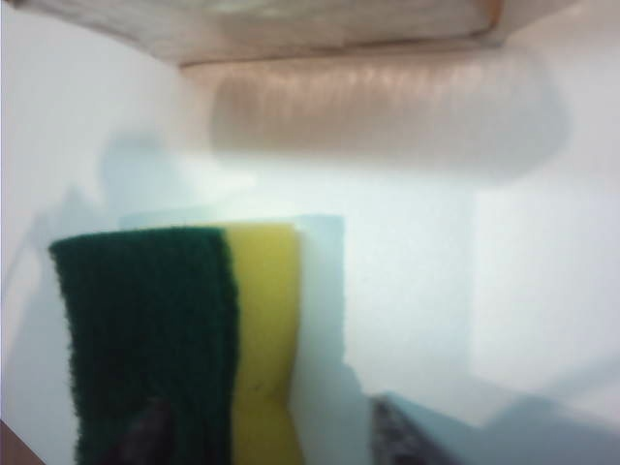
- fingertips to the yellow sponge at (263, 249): 3 centimetres.
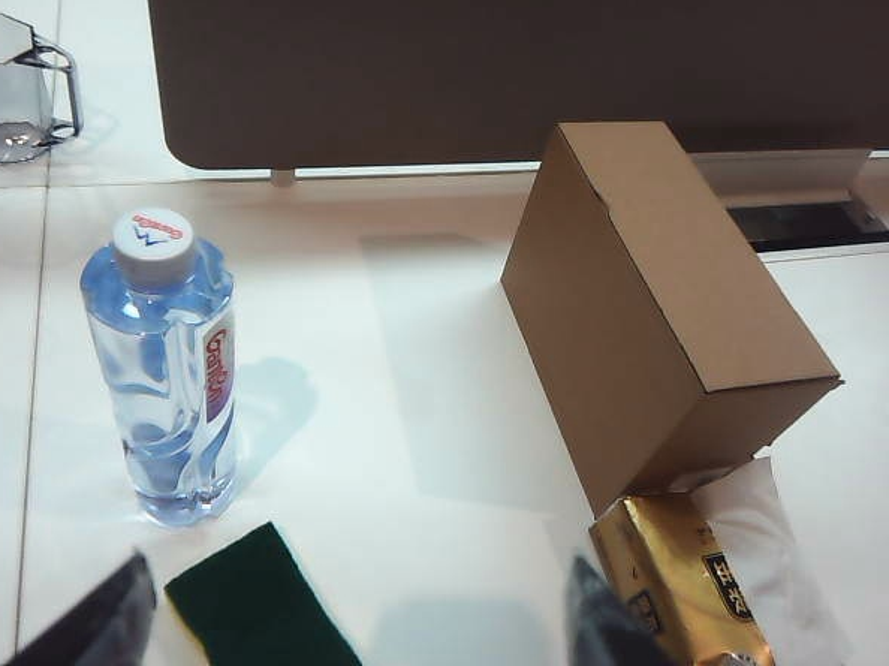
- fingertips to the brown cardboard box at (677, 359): 32 centimetres.
